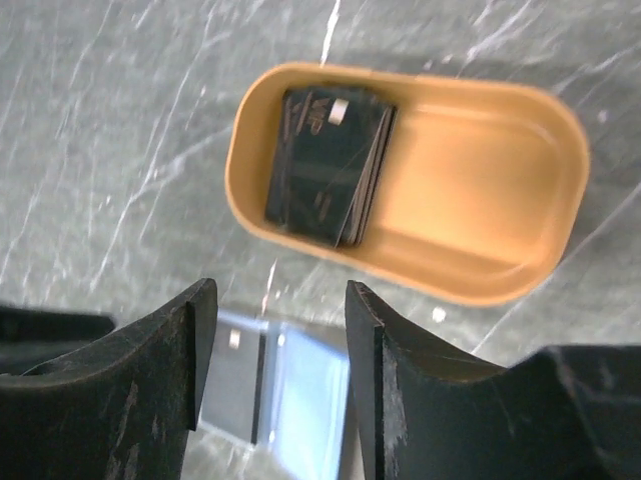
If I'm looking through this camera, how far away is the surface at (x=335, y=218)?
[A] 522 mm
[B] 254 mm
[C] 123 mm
[B]

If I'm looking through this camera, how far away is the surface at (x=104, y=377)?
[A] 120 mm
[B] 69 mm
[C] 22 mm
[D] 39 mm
[B]

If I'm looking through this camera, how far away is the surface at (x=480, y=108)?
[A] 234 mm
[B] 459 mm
[A]

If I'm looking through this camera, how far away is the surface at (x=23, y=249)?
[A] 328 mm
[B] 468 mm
[B]

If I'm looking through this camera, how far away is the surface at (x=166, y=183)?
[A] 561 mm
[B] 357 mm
[B]

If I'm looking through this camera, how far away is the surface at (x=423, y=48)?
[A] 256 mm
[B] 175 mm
[A]

